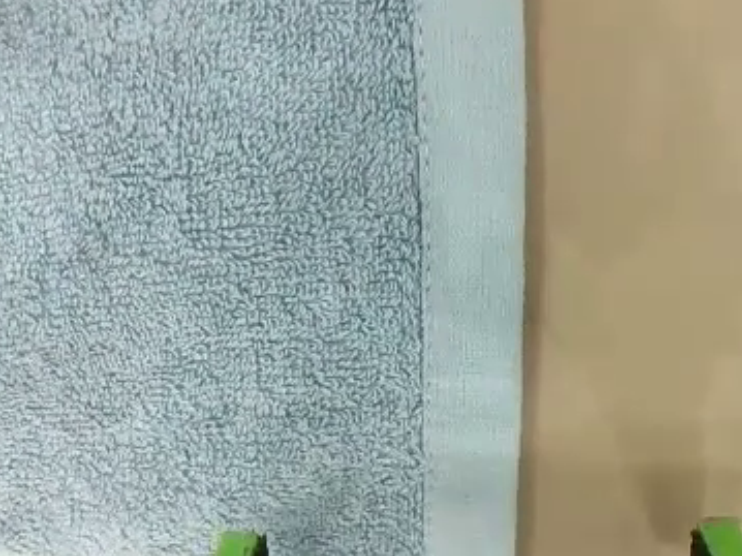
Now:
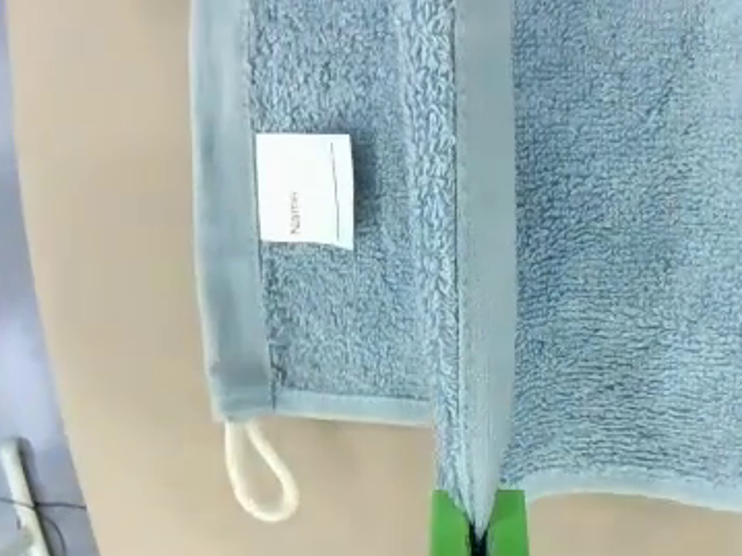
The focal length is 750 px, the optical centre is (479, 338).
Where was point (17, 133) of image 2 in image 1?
out of view
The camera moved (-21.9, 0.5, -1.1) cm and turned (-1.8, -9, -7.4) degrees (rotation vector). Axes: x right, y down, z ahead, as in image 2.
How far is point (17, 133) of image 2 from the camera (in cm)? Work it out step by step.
Same point in image 1: out of view, so can't triangulate
Depth by eye ≈ 22.3 cm
